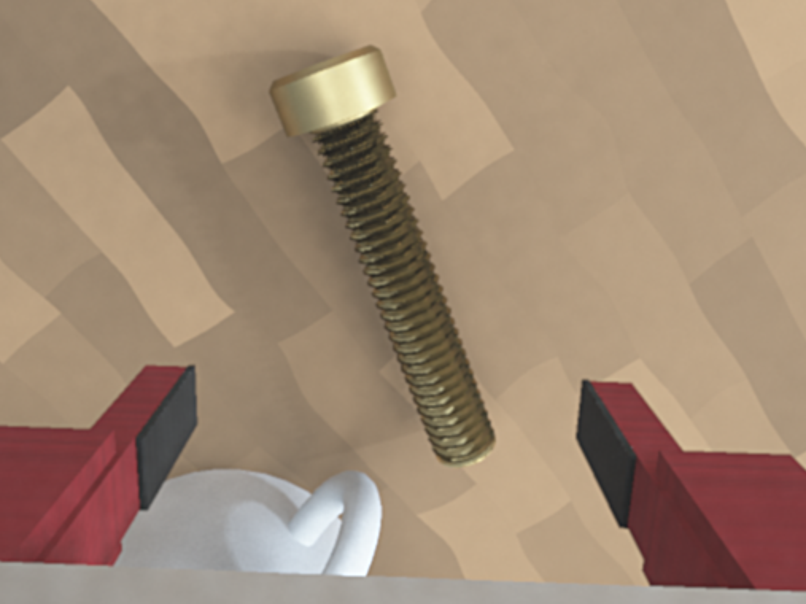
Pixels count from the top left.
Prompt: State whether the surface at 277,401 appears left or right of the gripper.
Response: From what I can see, left.

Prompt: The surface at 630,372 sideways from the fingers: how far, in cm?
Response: 7.7 centimeters to the right.

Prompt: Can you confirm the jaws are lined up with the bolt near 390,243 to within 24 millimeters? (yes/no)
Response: yes

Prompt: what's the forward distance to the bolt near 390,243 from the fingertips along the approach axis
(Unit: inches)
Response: 2.6 inches more.

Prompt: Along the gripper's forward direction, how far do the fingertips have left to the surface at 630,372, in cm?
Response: Around 9.3 centimeters to go.

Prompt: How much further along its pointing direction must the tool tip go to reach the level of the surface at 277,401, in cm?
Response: 8.9 centimeters from the fingertips.

